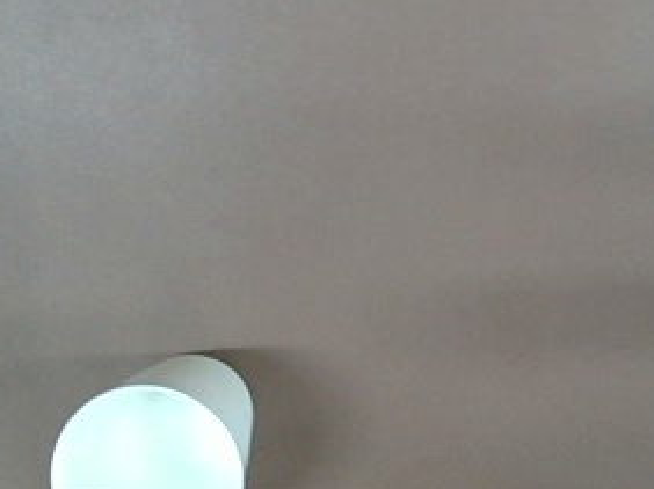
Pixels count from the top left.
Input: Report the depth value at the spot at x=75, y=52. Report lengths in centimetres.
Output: 42.7
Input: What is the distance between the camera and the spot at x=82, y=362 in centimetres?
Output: 45.1
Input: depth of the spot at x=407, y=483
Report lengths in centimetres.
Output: 45.1
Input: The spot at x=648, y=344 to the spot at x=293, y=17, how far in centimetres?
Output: 23.3
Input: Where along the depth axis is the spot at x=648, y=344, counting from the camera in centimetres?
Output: 43.2
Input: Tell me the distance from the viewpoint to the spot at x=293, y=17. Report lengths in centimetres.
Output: 41.8
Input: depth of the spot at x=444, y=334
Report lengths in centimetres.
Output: 43.8
